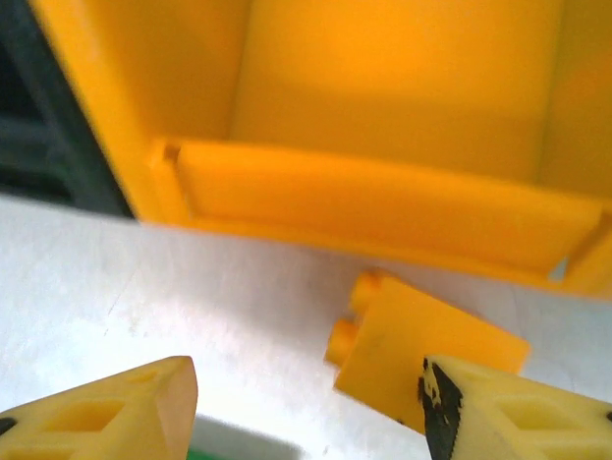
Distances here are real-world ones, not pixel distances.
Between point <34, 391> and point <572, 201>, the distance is 178 mm.
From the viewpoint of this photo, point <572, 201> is 77 mm away.
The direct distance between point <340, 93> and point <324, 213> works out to 55 mm.
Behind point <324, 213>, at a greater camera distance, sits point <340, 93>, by 36 mm.
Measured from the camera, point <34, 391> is 140 mm away.
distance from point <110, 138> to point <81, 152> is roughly 12 mm
